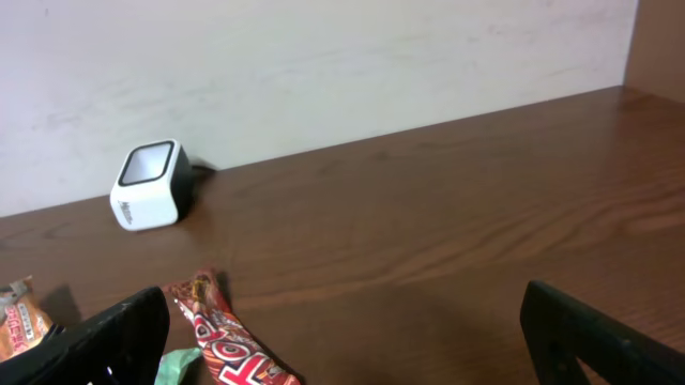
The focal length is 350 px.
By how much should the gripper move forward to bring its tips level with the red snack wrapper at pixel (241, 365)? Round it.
approx. 10 centimeters
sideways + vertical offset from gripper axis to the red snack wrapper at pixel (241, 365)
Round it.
left: 7 centimeters / down: 14 centimeters
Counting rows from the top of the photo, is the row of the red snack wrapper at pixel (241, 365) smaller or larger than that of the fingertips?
larger
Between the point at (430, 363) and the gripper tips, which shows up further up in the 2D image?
the gripper tips
